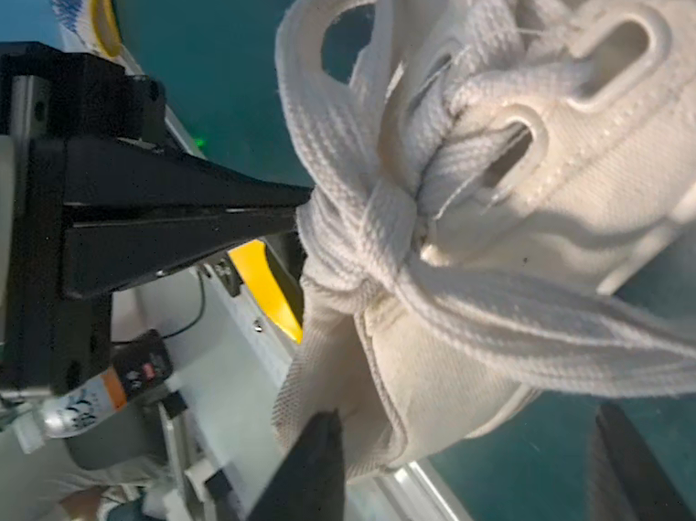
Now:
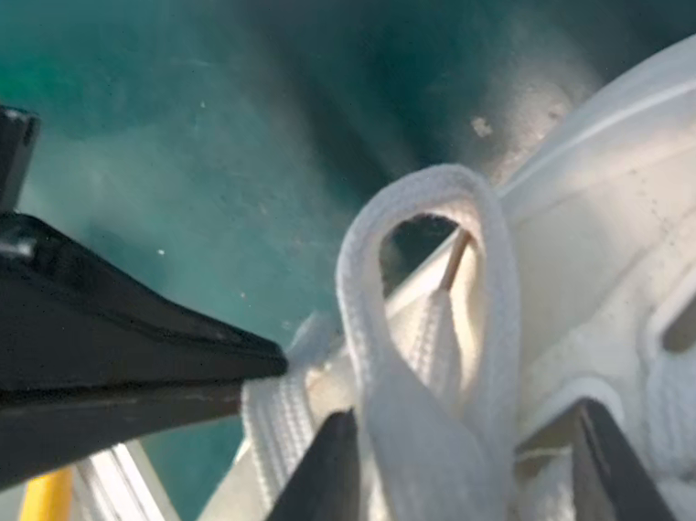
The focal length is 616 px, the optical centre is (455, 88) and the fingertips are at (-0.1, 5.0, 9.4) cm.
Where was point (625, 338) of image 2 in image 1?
[464, 6]
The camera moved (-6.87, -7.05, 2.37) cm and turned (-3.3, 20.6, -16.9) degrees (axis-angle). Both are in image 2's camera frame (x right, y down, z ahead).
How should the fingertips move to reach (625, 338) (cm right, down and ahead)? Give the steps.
Same point in image 1: (464, 6)
Lens distortion: small
Corrected for the turn = (464, 6) rotated by (3.3, -20.6, 16.9) degrees = (268, -63)
Disparity in y = -63 - 338 = -401 px
Pixels from centre = -63 - 88 = -151 px
Depth = (focal length * move down - pixels from centre * move ahead) / disparity = (616 * (-7.05) - (-151) * 2.37) / (-401) = (-4342.8 - (-357.87)) / (-401) = -3984.93 / (-401) = 9.9 cm
Right of the camera: about 2.7 cm
Down from the camera: about 3.8 cm
Offset = (right, down, depth) - fingertips = (2.7, 3.8, 9.9) - (-0.1, 5.0, 9.4) = (2.8, -1.2, 0.5) cm
Would closing now pinch that exact spot? maybe
